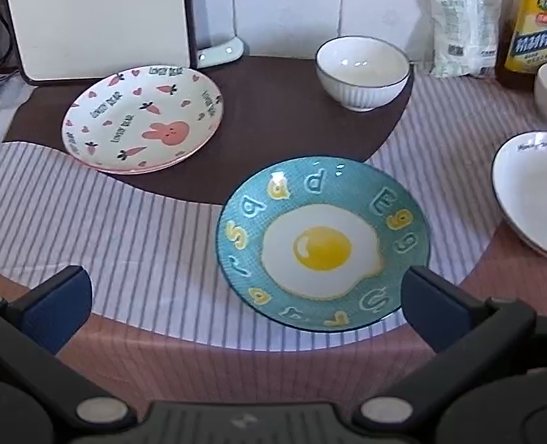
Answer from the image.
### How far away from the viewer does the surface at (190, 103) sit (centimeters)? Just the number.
58.7

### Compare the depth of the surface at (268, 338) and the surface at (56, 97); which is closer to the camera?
surface at (268, 338)

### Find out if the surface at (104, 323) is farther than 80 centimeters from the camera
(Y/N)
N

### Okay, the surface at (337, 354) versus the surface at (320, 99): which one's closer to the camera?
surface at (337, 354)

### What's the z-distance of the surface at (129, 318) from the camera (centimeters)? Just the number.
42.4

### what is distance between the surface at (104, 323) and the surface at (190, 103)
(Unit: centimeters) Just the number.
29.7

